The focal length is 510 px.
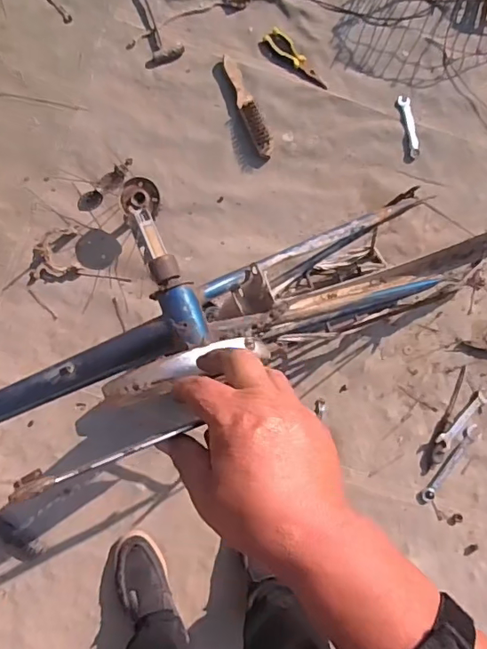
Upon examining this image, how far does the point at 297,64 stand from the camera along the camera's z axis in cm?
117.9

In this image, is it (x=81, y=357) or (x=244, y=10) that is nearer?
(x=81, y=357)

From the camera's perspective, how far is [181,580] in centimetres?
107.4

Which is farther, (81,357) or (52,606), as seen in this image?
(52,606)

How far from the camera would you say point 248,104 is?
114.6 centimetres

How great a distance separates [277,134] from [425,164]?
35.5 cm

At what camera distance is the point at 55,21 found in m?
1.14

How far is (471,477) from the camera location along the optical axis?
1096mm

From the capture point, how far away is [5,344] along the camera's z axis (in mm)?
1089

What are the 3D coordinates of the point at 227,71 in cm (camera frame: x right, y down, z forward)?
(-3.7, -57.5, 115.5)

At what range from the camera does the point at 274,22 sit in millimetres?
1193

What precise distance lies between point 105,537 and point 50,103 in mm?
952

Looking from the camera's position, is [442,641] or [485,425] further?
[485,425]

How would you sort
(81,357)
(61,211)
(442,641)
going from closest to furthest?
(442,641) < (81,357) < (61,211)

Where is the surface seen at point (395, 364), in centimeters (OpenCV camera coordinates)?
(34.1, 8.9, 114.3)

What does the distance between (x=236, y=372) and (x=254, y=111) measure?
0.96 metres

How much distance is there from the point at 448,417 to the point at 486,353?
0.17m

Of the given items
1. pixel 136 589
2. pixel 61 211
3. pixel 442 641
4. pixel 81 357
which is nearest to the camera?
pixel 442 641

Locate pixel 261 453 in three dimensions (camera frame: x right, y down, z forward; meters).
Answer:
(0.011, 0.075, 0.295)

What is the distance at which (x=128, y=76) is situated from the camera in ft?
3.79

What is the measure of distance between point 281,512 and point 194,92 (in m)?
1.09

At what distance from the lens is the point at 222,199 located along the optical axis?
1144 millimetres

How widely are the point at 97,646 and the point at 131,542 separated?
8.78 inches
